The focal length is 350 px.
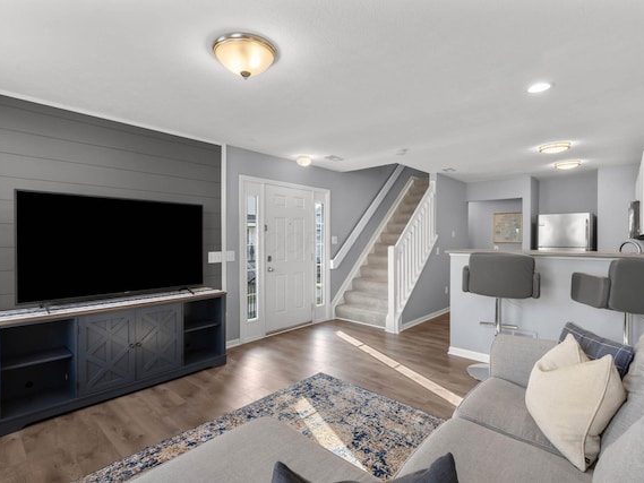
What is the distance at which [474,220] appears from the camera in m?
7.88

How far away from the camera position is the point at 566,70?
2340mm

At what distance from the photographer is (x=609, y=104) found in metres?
2.91

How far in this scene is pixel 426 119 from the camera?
329cm

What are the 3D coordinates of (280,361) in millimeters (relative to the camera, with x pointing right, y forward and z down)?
(-442, 3675, 1261)

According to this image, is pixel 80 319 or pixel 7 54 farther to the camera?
pixel 80 319

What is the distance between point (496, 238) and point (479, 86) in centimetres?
569

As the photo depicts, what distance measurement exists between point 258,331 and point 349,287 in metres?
1.97

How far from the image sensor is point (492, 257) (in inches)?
128

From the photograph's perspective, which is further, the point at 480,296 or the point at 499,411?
the point at 480,296

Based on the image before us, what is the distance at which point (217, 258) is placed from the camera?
401cm

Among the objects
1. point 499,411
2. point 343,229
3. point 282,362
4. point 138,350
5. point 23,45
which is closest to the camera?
point 499,411

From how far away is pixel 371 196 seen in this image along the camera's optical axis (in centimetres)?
643

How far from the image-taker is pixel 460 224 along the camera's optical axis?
650 centimetres

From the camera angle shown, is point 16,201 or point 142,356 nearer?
point 16,201

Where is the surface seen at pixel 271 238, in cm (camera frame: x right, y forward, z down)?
(-68, 465, -4)

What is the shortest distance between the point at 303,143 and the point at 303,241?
1.56m

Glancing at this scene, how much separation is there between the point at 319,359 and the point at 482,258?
1926 mm

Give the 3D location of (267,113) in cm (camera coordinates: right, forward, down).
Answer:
(-48, 309, -113)

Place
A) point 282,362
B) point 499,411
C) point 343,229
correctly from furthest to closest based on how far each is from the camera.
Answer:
point 343,229 > point 282,362 > point 499,411

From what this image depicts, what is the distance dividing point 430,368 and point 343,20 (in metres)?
3.09

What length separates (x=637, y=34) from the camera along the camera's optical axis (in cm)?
192

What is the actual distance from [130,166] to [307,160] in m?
2.12
